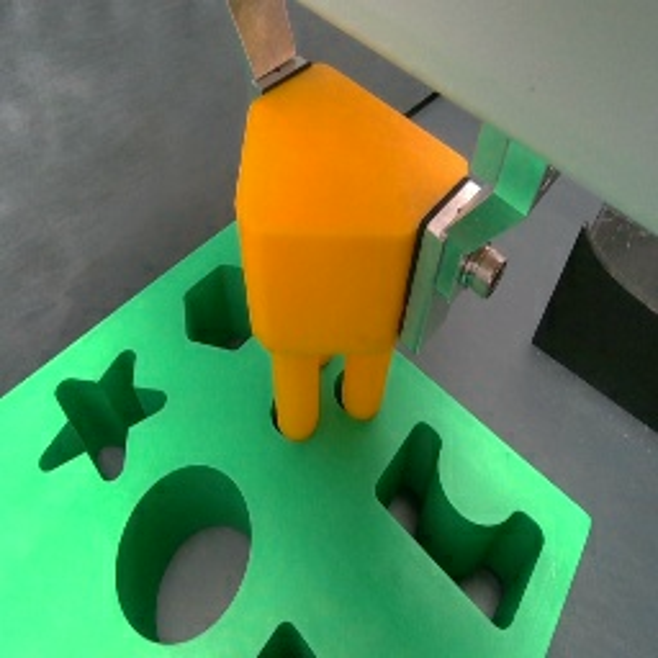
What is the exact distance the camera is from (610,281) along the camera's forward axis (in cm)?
22.6

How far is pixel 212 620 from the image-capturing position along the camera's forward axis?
18.7 centimetres

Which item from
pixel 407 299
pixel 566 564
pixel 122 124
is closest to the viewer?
pixel 407 299

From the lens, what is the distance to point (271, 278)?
0.114 m

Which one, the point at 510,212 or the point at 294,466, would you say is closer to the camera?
the point at 510,212

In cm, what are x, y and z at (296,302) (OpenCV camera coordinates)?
(-0.7, -0.7, 11.9)

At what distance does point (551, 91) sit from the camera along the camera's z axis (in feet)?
0.200

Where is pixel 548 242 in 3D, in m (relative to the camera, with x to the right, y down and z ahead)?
(0.190, -0.056, 0.334)

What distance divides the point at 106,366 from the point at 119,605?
92 mm

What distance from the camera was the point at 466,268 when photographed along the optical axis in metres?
0.108

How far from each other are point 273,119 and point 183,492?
5.14 inches

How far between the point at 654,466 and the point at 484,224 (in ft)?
0.709

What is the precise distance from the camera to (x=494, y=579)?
0.199m

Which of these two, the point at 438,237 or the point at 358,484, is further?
the point at 358,484

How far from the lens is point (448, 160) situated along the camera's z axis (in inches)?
4.77

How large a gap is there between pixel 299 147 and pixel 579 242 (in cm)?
19.0

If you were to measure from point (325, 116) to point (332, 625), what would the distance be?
13.3cm

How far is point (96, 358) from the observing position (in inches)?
8.19

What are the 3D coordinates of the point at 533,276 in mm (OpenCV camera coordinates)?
(166, -33, 314)

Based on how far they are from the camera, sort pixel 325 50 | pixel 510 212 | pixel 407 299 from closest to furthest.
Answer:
1. pixel 510 212
2. pixel 407 299
3. pixel 325 50

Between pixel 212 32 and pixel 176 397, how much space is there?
23.8 cm

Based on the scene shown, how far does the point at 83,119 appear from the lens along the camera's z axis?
0.269 meters
